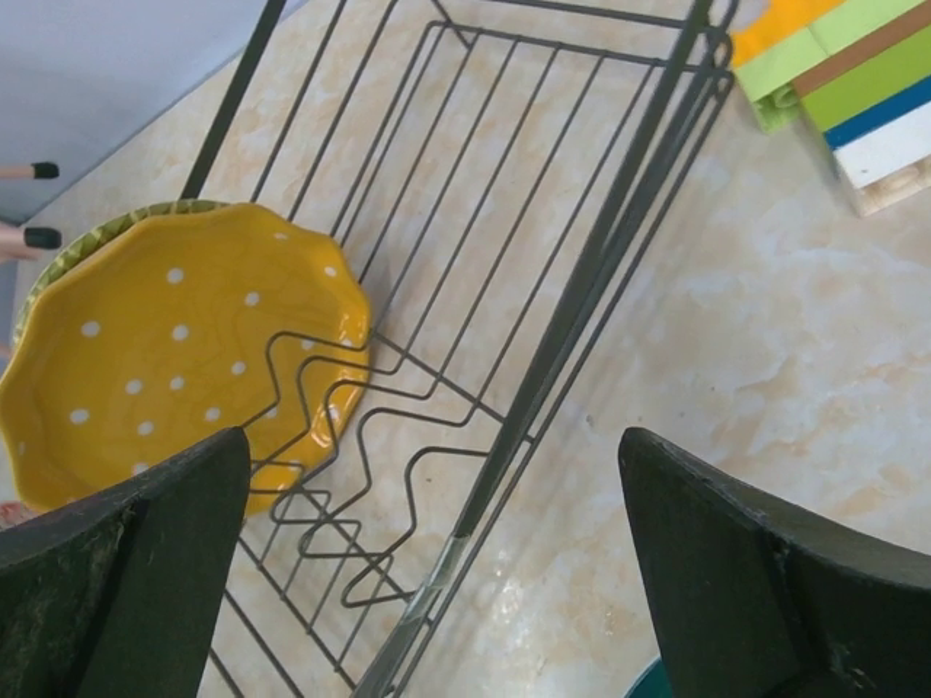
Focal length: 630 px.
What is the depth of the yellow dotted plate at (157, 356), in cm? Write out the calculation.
Real size ≈ 18.4 cm
Edge pixels: (14, 355), (367, 360)
Size in the image = √((367 - 14)² + (360 - 355)²) = 353 px
Distance from the camera = focal length · real size / size in the image = 630 · 18.4 / 353 = 32.8 cm
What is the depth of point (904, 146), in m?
0.231
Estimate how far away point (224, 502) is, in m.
0.128
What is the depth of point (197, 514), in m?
0.114
